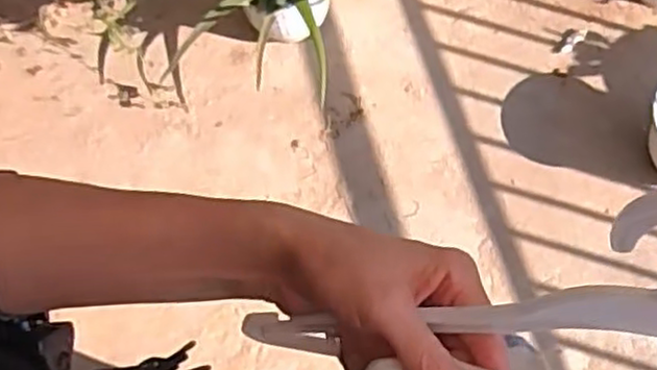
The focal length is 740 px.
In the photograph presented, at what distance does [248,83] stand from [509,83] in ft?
2.004

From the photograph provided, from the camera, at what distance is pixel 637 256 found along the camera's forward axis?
1426 mm

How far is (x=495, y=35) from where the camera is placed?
69.50 inches

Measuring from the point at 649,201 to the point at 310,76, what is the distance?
1.552 m

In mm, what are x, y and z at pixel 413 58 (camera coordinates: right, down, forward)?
(213, -300, 1788)

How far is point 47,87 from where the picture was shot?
1.925m

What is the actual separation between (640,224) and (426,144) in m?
1.432

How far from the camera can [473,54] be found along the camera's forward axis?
175.6cm

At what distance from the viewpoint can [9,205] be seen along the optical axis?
40.4 cm

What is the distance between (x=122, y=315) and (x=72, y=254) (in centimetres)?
116.8

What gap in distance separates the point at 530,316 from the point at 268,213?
0.142 metres

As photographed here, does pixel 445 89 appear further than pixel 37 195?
Yes

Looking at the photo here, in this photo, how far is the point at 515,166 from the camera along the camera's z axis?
1.591 metres

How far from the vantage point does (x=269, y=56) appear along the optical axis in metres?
1.786

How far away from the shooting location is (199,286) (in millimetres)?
398

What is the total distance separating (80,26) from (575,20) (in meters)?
1.163

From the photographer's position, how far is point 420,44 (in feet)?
5.915

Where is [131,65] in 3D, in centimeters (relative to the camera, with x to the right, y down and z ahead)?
(-43.2, -26.8, 179.8)

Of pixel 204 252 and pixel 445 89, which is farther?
pixel 445 89

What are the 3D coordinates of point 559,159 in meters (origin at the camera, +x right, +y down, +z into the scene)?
(0.508, -0.054, 1.563)
